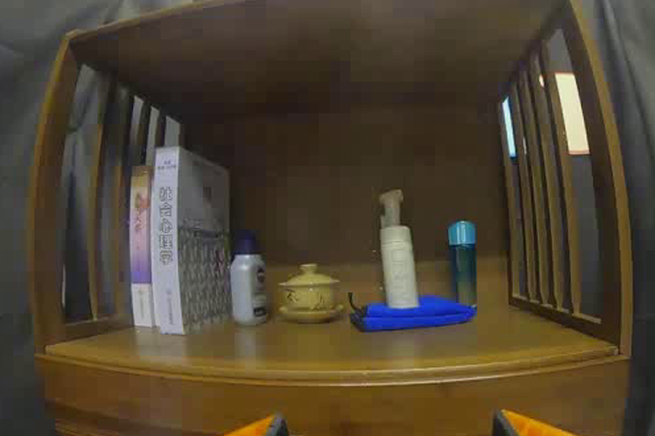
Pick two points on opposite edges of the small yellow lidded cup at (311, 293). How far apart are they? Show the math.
Physical span ≈ 8.7 cm
Edge pixels: (277, 293), (343, 293)
Span in pixels = 343 - 277 = 66 px
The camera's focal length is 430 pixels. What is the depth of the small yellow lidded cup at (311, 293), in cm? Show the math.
Distance = focal length · physical span / span in pixels = 430 · 8.7 / 66 = 56.7 cm
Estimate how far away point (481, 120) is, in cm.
68.6
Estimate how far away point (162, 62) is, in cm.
44.3
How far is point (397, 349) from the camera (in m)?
0.380
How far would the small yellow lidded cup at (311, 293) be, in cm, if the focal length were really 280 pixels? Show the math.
Distance = focal length · physical span / span in pixels = 280 · 8.7 / 66 = 36.9 cm
